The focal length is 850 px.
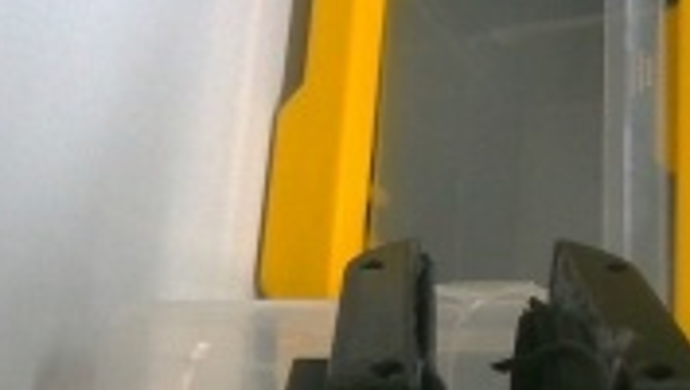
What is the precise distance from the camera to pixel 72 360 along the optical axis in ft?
0.570

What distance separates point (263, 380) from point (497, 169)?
10.8cm

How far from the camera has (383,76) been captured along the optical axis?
0.244 meters

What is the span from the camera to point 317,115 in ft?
0.768

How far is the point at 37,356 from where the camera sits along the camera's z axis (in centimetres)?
16.6

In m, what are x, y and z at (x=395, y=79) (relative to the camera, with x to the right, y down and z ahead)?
(0.015, -0.032, 0.243)

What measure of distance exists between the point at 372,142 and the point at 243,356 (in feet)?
0.371

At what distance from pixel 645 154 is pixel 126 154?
11.7 cm

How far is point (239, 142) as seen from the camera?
227 mm

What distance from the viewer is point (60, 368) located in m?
0.171

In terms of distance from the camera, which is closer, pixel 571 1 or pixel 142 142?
pixel 142 142

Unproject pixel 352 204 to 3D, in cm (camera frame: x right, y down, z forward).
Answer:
(0.2, 0.3, 22.9)

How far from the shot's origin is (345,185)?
0.227 meters

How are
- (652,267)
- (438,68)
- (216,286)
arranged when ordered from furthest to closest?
(438,68) → (216,286) → (652,267)

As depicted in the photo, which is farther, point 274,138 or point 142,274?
point 274,138

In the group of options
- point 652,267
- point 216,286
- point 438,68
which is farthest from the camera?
point 438,68

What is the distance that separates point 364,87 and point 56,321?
107 mm

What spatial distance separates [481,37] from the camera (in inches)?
9.20

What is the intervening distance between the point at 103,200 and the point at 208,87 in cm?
4.7

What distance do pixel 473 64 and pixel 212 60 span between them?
6.9 centimetres

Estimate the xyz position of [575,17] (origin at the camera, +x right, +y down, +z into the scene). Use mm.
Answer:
(60, -46, 221)

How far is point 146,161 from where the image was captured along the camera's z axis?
0.645ft

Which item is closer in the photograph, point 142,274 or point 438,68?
point 142,274
